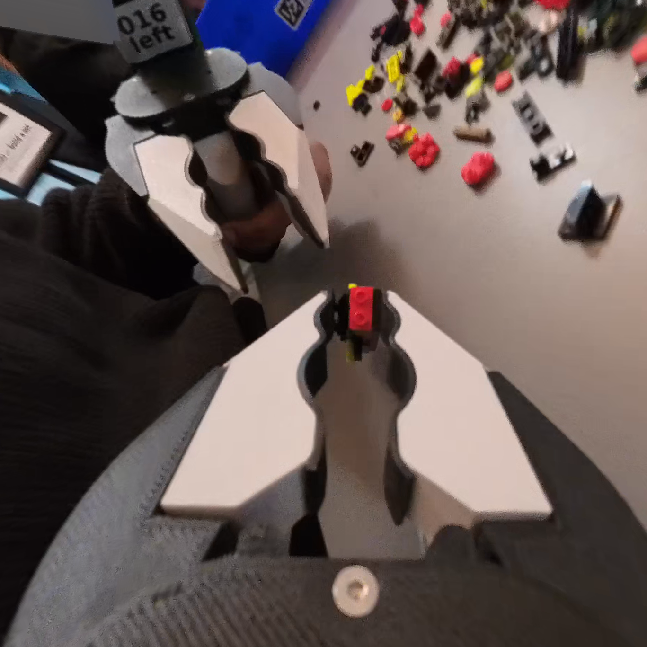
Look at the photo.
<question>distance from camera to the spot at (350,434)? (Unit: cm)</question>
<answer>19.8</answer>
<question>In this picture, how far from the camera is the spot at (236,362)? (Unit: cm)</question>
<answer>9.9</answer>
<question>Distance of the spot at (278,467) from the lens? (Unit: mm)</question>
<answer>71</answer>
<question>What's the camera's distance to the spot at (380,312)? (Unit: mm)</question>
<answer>137</answer>
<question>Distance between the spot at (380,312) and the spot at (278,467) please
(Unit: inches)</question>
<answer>3.1</answer>
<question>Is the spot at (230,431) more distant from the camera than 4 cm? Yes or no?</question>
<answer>Yes.</answer>
